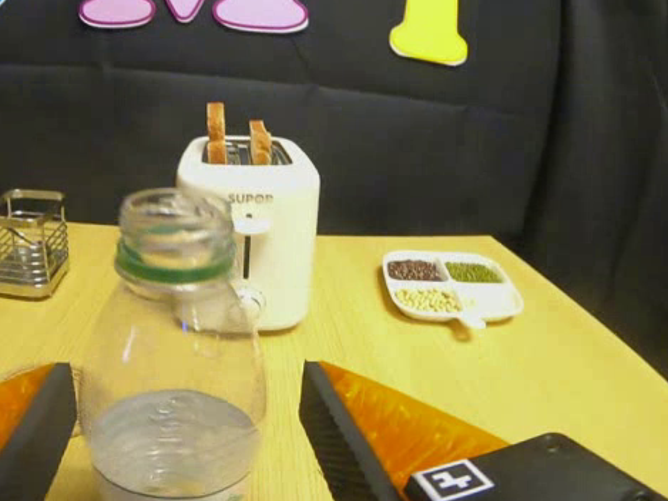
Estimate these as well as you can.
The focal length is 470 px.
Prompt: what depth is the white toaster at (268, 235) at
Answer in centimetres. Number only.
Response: 36.5

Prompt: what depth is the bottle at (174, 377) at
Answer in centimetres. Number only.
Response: 11.6

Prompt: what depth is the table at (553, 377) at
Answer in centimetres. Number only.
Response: 37.4

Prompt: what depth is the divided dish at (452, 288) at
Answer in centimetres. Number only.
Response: 50.5

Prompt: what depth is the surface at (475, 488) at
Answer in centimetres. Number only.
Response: 8.0

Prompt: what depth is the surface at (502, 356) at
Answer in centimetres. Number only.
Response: 40.9

